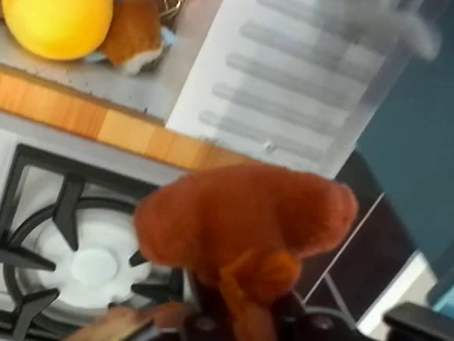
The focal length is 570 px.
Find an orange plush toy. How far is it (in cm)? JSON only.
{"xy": [230, 224], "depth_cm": 14.3}
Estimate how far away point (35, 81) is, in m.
0.319
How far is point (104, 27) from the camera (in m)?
0.331
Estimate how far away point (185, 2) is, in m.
0.350
